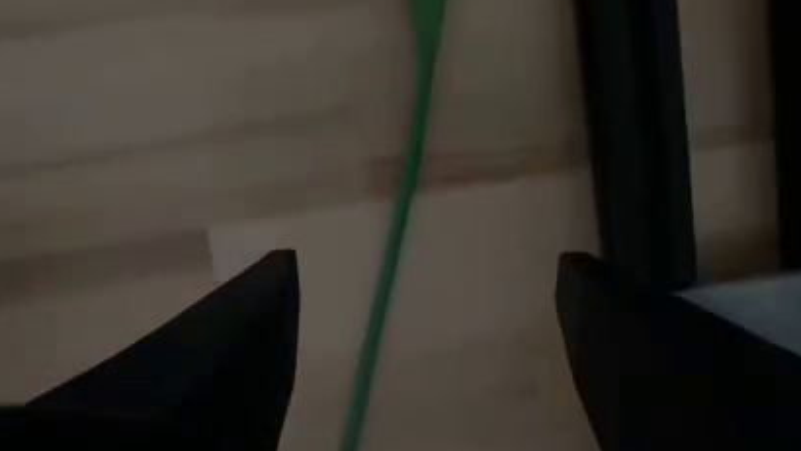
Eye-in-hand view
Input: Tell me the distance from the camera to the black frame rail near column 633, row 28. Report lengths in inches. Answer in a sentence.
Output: The estimated depth of the black frame rail near column 633, row 28 from the camera is 6.6in.
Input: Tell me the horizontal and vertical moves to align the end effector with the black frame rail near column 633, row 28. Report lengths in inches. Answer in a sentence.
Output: The lateral and vertical move bringing the gripper in line with the black frame rail near column 633, row 28 is 2.3in to the right and 1.2in up.
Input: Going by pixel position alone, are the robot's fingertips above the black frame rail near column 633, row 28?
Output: No.
